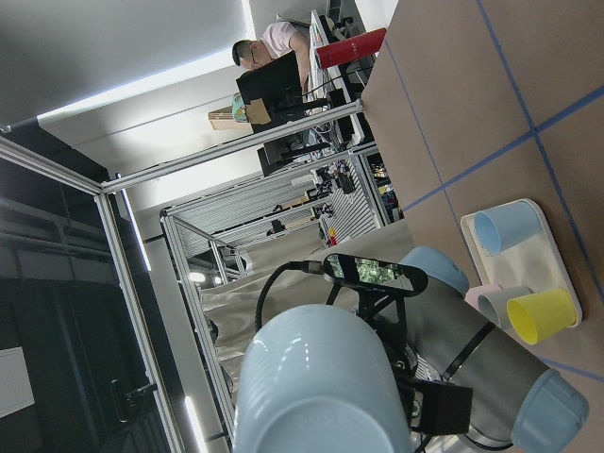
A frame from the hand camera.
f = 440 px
Input: Depth ordering question: pixel 486,206 in front of pixel 529,70 relative to the camera? Answer yes or no.
Output: no
Input: What's the z-distance of pixel 254,348 from the camera? [inches]
Output: 11.6 inches
Input: Can you tell if pixel 369,91 is closer to the camera than pixel 590,35? Answer yes or no.
Output: no
Input: Please determine whether pixel 455,271 is closer to the camera than pixel 517,122. Answer yes or no.
Output: yes
Input: What's the distance between pixel 369,91 and pixel 455,271? [inches]
Output: 37.0 inches
Input: How far apart are pixel 529,70 and pixel 590,35 in real space, point to point? [inches]
Output: 4.7 inches
